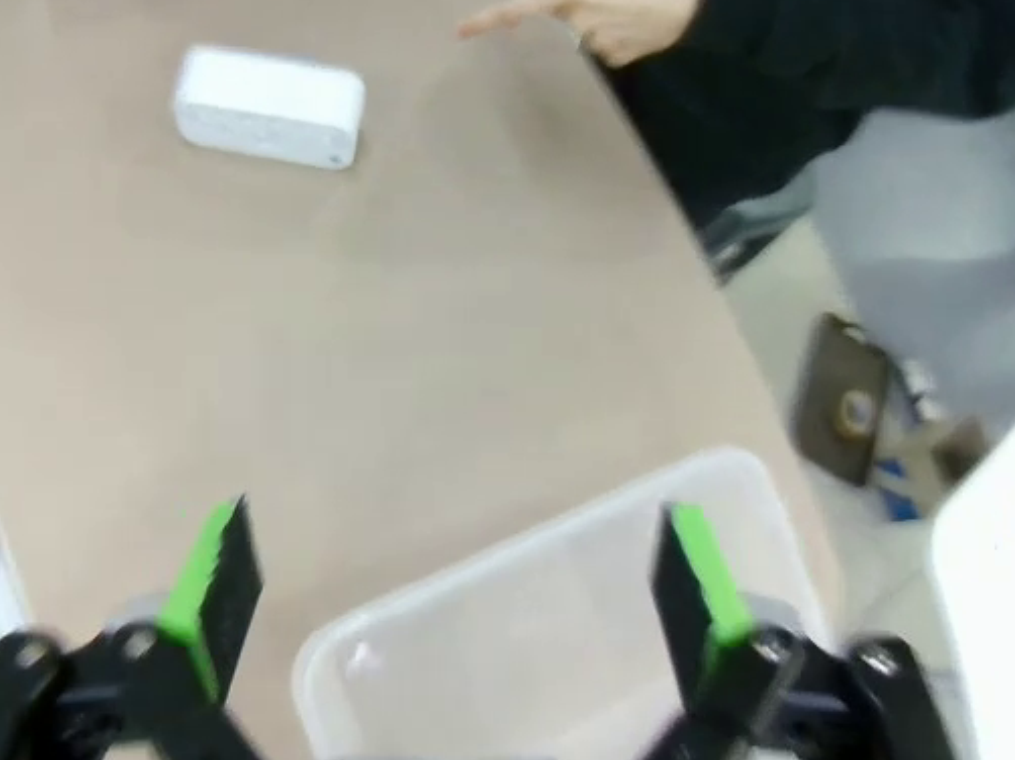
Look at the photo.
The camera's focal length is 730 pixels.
- The unwrapped clock length?
1) 5.4 inches 2) 8.6 inches
- 1
- How far into the scene is the unwrapped clock, counting from the camera?
1) 55.0 inches 2) 32.9 inches 3) 19.7 inches
- 3
